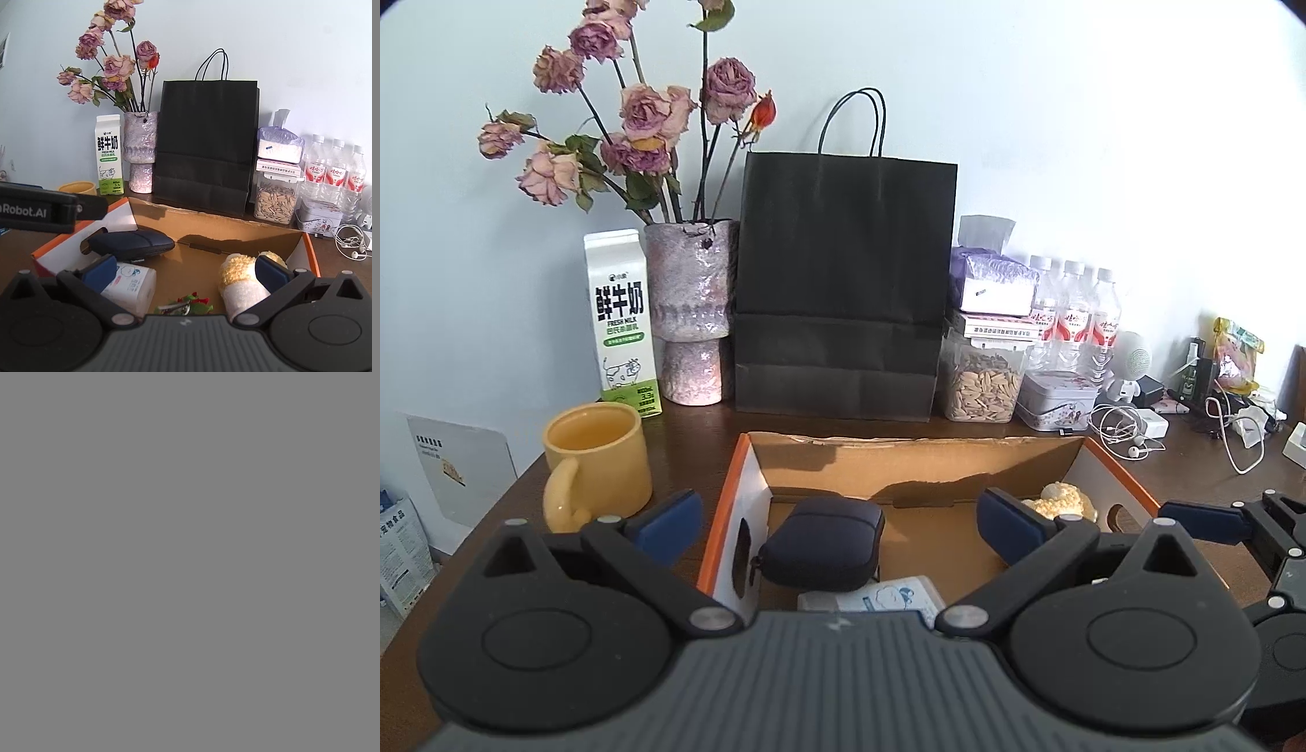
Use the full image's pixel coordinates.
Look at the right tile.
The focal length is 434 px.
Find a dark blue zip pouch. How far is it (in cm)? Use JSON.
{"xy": [823, 541], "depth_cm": 26.1}
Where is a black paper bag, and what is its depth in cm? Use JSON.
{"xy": [844, 290], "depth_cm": 51.2}
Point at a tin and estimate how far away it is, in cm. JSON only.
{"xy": [1057, 399], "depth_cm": 53.6}
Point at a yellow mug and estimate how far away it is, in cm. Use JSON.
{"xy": [601, 463], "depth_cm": 30.9}
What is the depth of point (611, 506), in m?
0.328
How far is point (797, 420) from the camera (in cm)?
55.2
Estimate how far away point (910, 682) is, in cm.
4.5
